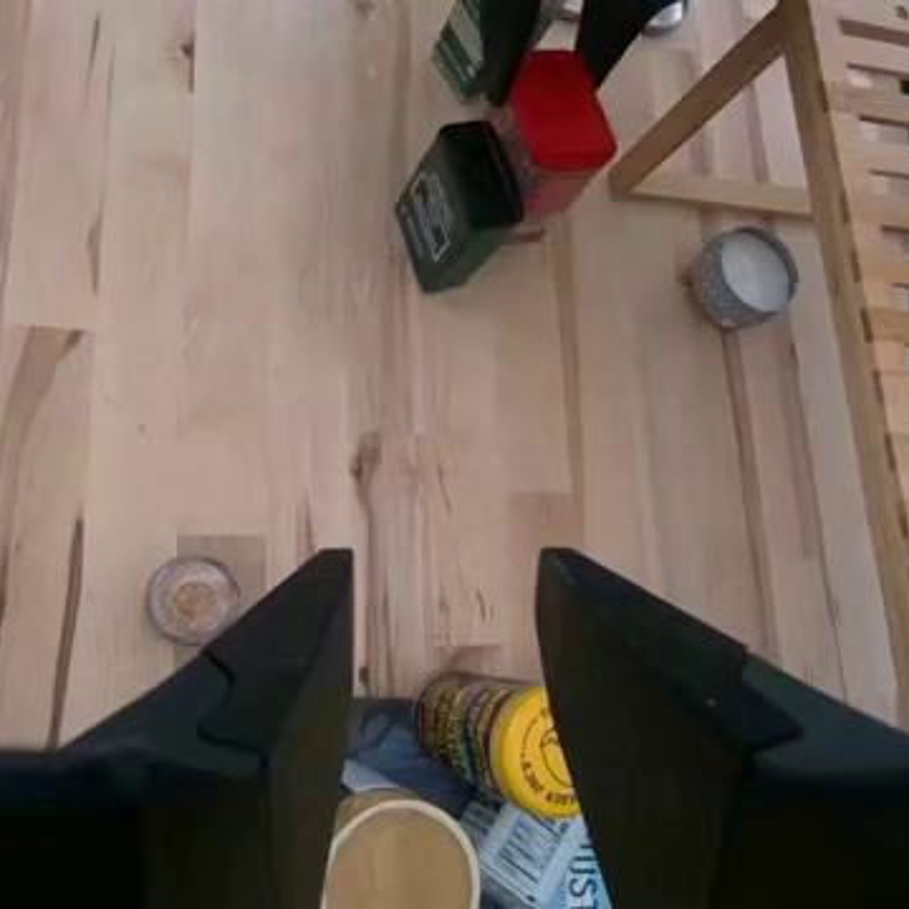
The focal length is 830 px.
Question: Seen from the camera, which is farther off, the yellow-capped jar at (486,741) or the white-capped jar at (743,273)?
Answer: The white-capped jar

